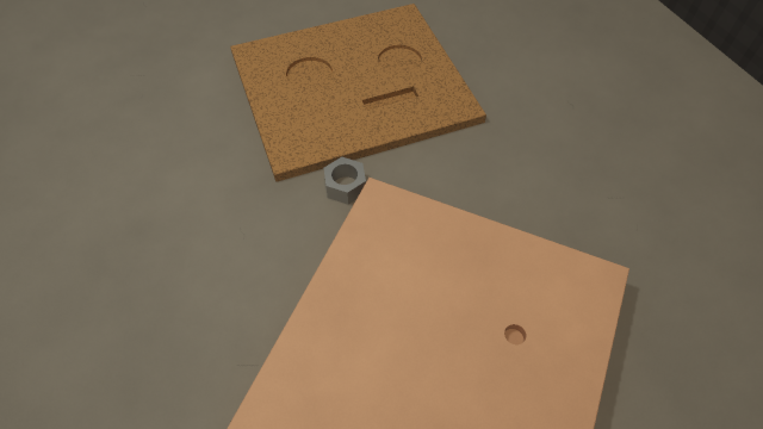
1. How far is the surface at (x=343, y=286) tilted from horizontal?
Approx. 0°
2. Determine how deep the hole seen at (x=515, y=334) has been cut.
Approx. 0.6 cm
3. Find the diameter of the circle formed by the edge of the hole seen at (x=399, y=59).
Approx. 3.4 cm
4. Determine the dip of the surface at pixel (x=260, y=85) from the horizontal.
Approx. 0°
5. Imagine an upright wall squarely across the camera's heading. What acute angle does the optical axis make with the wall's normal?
Approx. 56°
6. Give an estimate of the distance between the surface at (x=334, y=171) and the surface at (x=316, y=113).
Approx. 5.6 cm
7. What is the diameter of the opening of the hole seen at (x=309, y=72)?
Approx. 3.5 cm
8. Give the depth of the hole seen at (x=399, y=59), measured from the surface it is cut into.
Approx. 0.3 cm
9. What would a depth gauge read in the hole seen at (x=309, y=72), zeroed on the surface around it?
Approx. 0.4 cm
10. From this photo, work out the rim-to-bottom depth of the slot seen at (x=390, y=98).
Approx. 0.5 cm
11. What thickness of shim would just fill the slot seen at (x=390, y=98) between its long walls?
Approx. 1.1 cm
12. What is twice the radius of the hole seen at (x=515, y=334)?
Approx. 1.2 cm
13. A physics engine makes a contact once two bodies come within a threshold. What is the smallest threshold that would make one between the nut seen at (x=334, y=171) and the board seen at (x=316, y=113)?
Approx. 0.5 cm
